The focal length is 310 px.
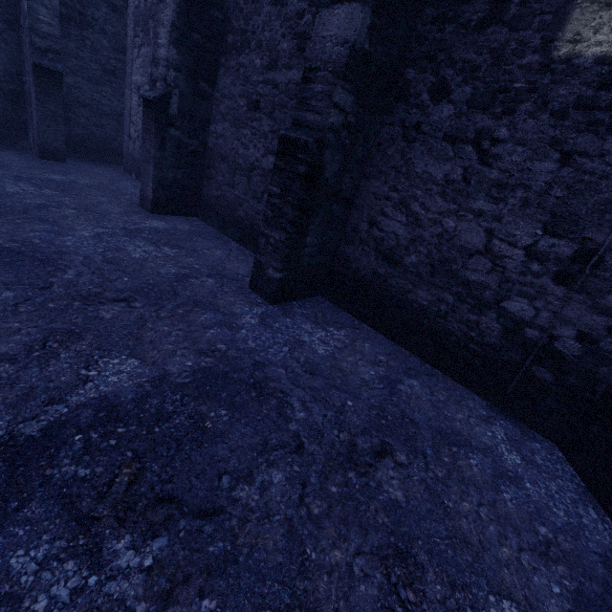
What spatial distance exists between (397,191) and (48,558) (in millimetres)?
4792

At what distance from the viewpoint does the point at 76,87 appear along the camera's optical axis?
9125mm

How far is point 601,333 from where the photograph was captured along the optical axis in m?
3.19

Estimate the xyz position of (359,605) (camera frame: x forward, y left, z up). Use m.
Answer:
(1.72, -0.30, -1.68)

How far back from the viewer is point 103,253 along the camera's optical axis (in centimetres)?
459

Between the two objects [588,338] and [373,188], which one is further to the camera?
[373,188]

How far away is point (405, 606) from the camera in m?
1.78

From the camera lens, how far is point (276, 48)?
535 centimetres

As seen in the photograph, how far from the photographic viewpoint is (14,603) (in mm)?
1371

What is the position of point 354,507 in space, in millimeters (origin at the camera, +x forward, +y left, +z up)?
(2219, -350, -1460)

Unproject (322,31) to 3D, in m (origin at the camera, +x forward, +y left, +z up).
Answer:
(3.54, -0.19, 3.18)

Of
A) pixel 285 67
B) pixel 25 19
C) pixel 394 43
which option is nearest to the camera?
pixel 394 43

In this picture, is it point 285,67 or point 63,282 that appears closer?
point 63,282

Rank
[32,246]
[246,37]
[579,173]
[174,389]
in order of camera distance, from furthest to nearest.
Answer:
[246,37] > [32,246] > [579,173] > [174,389]

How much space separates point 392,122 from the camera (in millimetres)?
4250

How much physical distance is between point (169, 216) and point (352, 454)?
22.1 ft

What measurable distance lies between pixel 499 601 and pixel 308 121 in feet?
15.7

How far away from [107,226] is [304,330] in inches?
167

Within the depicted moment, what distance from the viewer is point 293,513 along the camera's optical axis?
2055mm

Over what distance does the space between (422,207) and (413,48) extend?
6.58 ft

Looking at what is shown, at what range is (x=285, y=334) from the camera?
405cm

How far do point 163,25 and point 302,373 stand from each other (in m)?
6.95

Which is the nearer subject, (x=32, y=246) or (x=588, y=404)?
(x=588, y=404)
